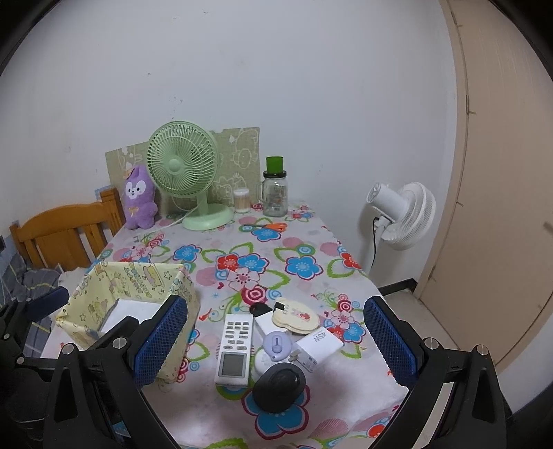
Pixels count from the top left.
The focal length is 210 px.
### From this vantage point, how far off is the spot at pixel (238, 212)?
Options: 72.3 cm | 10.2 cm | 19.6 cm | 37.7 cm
72.3 cm

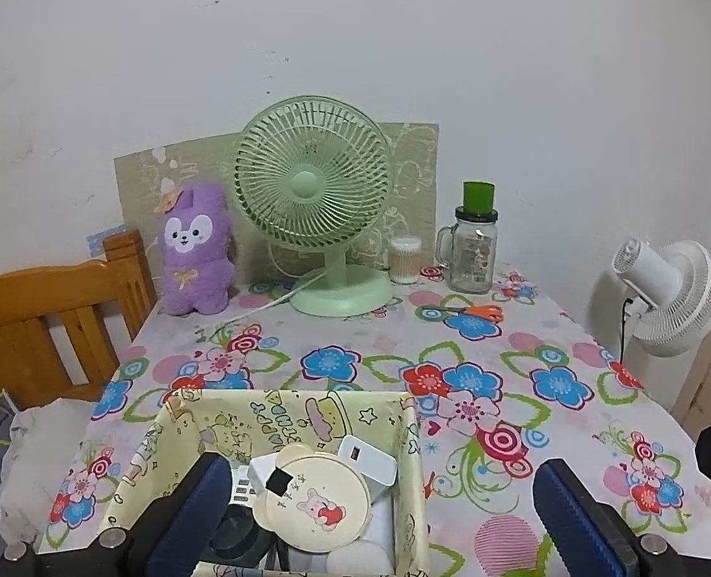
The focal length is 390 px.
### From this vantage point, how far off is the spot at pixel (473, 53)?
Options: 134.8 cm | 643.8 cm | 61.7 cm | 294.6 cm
61.7 cm

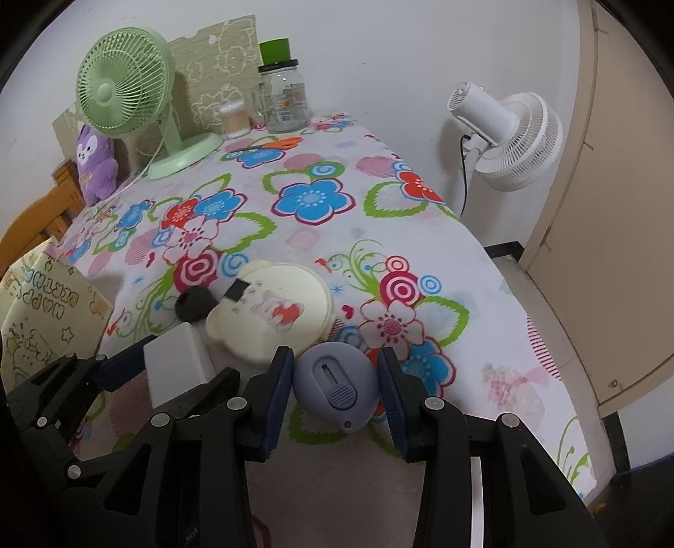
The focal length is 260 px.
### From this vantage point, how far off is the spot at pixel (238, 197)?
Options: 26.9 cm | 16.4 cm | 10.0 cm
26.9 cm

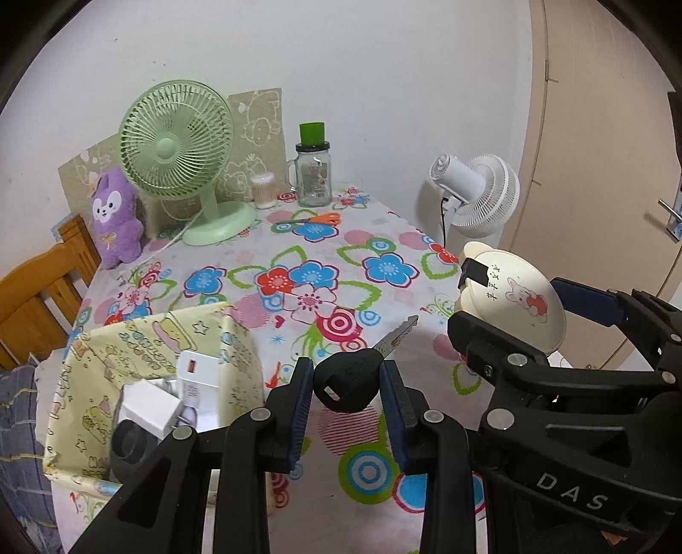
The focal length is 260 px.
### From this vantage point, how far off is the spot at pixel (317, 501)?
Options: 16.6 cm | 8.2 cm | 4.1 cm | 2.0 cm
16.6 cm

